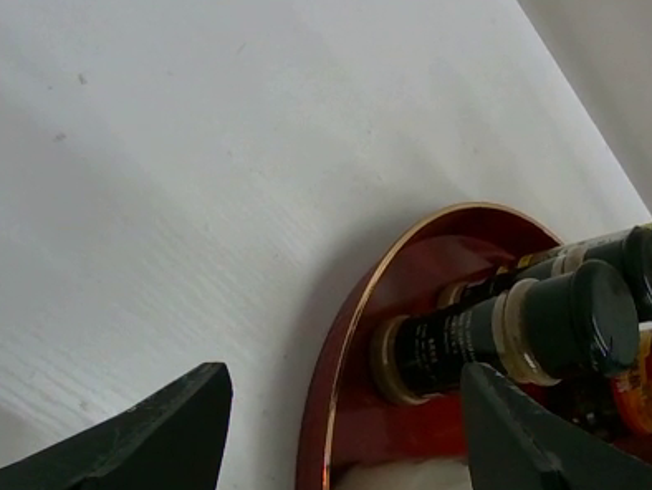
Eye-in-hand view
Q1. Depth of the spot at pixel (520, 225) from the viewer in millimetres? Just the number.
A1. 361

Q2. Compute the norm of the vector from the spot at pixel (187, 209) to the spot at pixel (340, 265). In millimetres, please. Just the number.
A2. 77

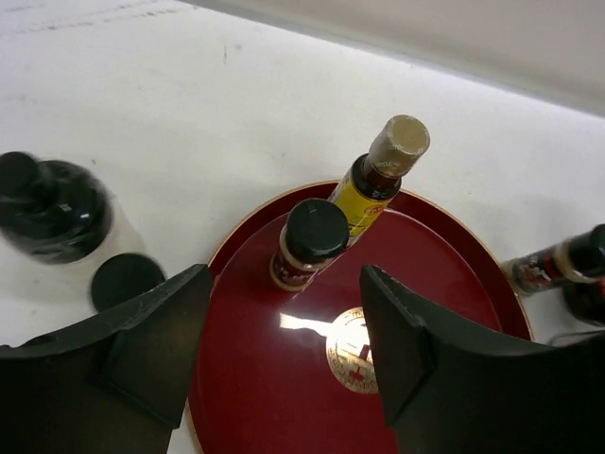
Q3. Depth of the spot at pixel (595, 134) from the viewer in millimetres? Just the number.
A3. 475

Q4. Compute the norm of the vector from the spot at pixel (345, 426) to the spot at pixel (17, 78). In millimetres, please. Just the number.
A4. 432

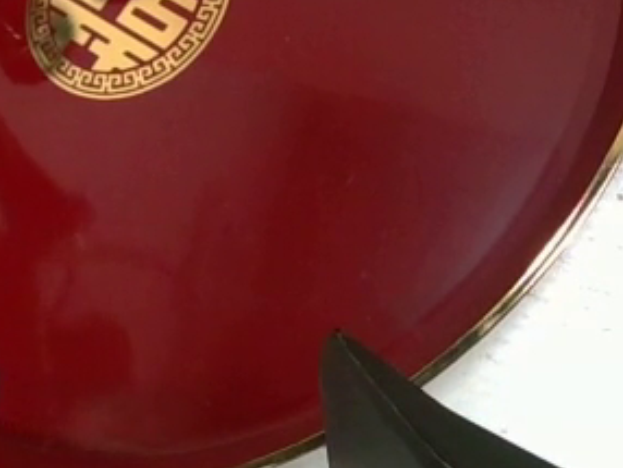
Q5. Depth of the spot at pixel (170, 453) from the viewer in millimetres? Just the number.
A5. 222

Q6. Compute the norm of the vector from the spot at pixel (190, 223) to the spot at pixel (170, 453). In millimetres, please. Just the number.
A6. 63

